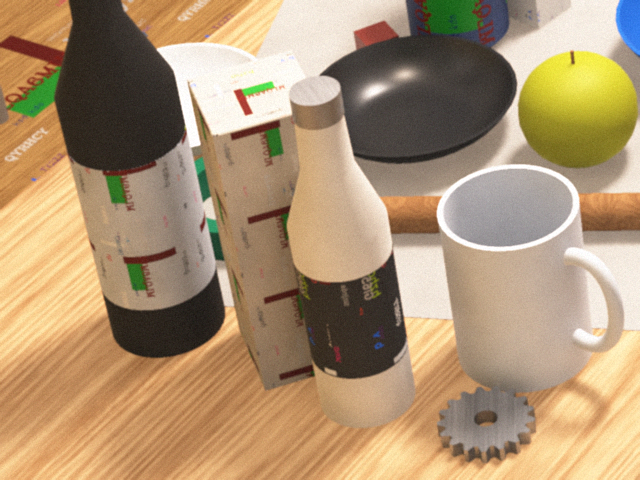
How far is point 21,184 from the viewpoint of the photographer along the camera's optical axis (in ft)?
10.13

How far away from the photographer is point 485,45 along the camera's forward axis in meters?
1.84

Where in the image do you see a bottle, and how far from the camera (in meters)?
(345, 269), 1.505 meters

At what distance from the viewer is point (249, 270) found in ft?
5.13

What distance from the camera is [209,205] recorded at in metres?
1.79

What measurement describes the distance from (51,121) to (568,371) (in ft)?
5.55

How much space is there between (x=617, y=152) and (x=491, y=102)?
0.12 metres

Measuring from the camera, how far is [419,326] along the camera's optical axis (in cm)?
165.0

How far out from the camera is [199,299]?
164.7 centimetres

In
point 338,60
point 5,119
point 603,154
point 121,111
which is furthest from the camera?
point 5,119

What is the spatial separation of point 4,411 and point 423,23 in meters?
0.45

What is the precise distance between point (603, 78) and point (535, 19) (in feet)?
0.64

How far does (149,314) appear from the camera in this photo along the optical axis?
5.380 feet

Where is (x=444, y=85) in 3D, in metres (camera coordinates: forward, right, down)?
(1.853, 0.090, -0.111)

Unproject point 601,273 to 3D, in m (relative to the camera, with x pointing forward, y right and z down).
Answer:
(1.522, 0.167, 0.020)

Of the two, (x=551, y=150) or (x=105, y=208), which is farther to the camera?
(x=551, y=150)

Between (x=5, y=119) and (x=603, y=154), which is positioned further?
(x=5, y=119)

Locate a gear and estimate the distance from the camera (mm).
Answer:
(492,437), 1541 mm

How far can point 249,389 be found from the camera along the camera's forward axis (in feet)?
5.33
